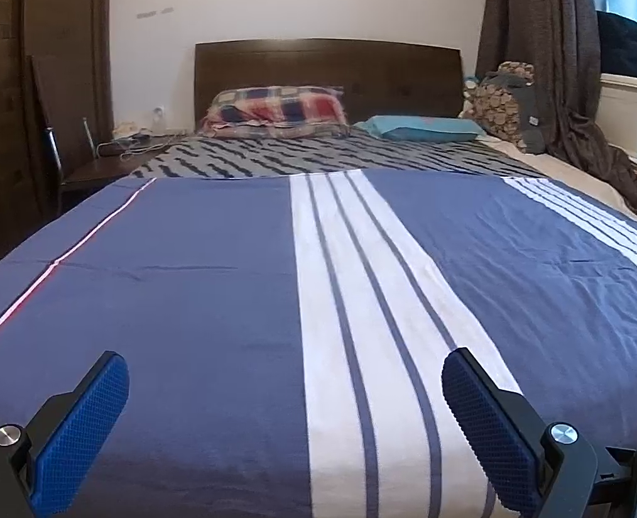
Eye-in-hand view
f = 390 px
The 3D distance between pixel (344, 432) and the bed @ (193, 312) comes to 0.237 m.
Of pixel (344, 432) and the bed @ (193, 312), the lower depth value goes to pixel (344, 432).
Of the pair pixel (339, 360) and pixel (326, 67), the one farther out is pixel (326, 67).
